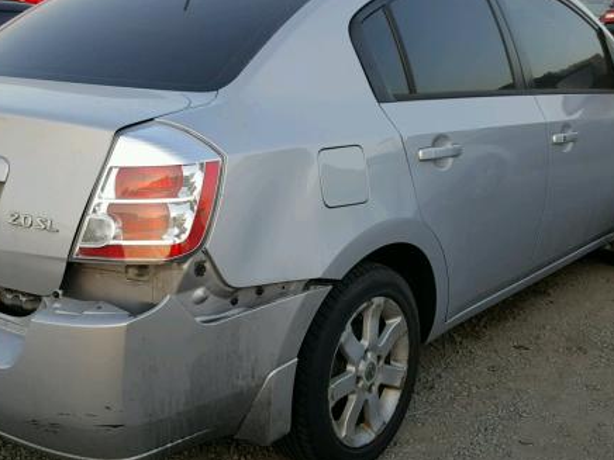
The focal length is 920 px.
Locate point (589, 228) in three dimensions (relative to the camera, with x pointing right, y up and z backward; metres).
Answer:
(1.31, 0.01, -4.36)

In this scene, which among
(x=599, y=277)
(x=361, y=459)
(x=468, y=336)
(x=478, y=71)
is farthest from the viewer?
(x=599, y=277)

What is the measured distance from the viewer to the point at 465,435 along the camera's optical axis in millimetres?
3260

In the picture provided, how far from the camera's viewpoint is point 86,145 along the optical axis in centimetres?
228

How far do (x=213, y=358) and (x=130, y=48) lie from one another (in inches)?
44.9

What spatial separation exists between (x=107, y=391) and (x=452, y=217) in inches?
57.5

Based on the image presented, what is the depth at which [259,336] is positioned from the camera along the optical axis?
8.07 feet

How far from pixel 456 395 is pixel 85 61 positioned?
6.10ft

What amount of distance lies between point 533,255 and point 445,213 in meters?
0.86

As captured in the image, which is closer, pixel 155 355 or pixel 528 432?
pixel 155 355

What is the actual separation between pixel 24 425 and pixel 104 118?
818mm

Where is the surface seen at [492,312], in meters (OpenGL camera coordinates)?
(0.88, -0.40, -4.48)

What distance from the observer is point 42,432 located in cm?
232

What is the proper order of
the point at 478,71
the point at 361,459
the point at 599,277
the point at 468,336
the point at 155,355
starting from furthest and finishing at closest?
the point at 599,277, the point at 468,336, the point at 478,71, the point at 361,459, the point at 155,355

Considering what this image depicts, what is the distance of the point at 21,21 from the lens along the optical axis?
348 cm

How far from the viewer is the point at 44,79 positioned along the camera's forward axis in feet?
9.32

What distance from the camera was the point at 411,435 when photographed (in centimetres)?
325

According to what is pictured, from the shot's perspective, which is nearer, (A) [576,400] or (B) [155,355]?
(B) [155,355]

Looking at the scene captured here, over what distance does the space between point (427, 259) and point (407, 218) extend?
24 cm

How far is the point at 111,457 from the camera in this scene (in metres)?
2.32

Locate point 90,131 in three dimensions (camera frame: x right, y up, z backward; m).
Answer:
(-0.54, 0.25, -2.29)

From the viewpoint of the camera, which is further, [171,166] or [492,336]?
[492,336]

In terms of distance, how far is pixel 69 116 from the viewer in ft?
7.79
